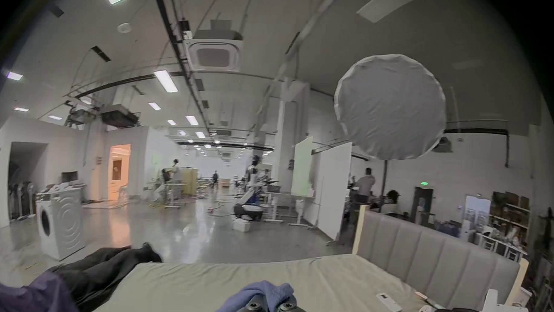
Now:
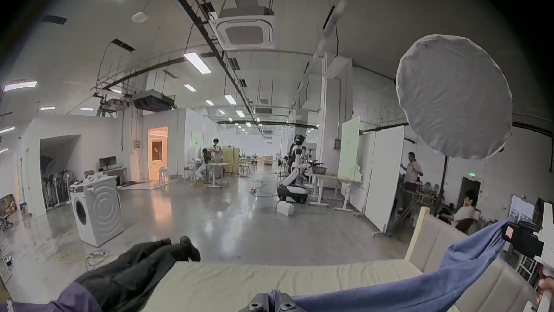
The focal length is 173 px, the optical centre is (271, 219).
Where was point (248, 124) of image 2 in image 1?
[207, 146]
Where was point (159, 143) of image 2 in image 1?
[119, 162]
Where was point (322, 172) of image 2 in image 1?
[277, 190]
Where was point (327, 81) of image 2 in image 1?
[285, 104]
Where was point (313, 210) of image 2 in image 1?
[268, 227]
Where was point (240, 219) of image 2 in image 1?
[198, 237]
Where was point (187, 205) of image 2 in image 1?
[145, 225]
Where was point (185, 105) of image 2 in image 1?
[148, 123]
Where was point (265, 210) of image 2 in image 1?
[222, 228]
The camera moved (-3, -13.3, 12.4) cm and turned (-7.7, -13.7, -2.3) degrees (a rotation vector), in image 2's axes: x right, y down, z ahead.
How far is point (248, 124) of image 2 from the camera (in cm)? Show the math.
Same point in image 1: (207, 146)
Lens distortion: too large to triangulate
Depth by eye ≈ 642.3 cm
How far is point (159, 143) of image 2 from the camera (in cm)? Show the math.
Same point in image 1: (119, 162)
Lens distortion: too large to triangulate
Depth by eye ≈ 578.1 cm
